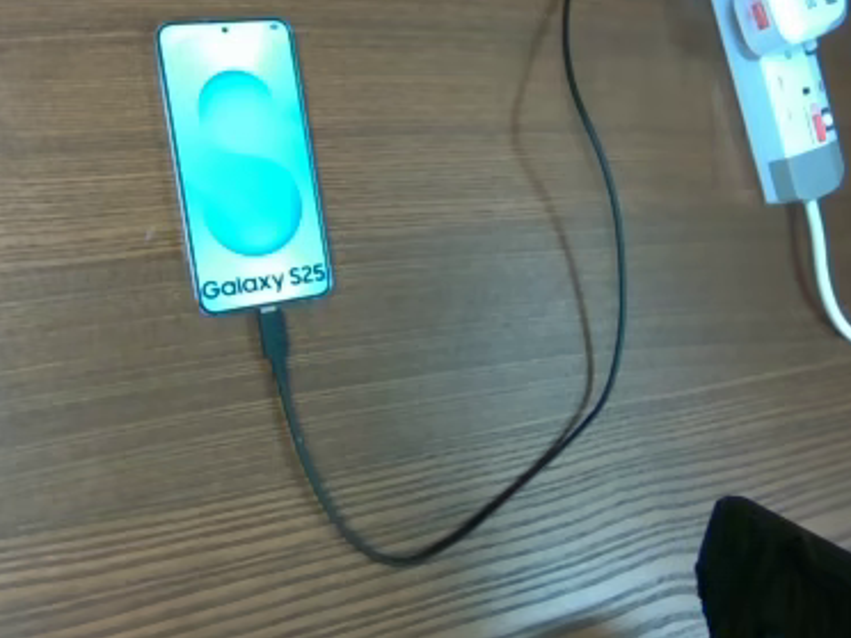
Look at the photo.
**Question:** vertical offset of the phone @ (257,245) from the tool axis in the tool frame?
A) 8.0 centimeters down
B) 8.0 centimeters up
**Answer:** A

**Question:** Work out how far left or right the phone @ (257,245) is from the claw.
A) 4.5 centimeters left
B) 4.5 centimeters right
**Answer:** A

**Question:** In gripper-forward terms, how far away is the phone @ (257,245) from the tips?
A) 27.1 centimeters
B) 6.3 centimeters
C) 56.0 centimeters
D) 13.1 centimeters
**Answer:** A

